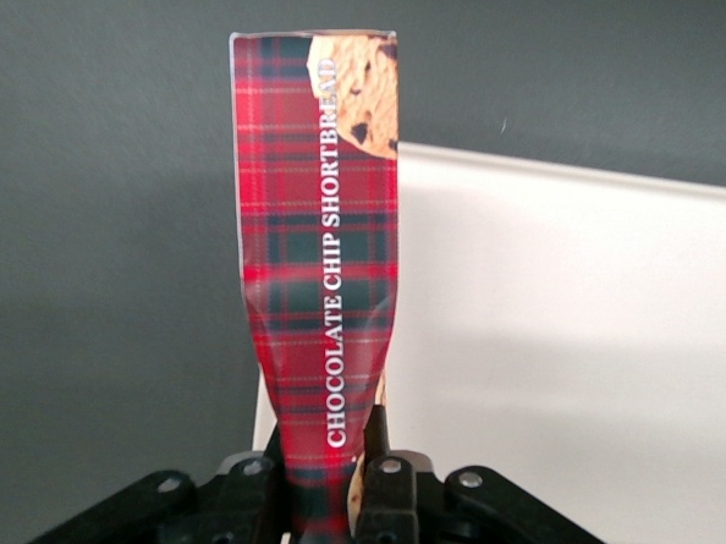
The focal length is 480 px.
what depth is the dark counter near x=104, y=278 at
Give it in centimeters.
Approximately 30.0 centimeters.
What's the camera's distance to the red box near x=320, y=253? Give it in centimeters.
Approximately 12.0 centimeters.
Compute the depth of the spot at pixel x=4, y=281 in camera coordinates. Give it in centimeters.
Approximately 29.6 centimeters.
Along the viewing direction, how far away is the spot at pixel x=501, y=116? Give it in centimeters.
Approximately 30.5 centimeters.
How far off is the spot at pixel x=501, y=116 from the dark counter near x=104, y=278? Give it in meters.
Approximately 0.274 meters.
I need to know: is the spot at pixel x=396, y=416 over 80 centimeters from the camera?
No.
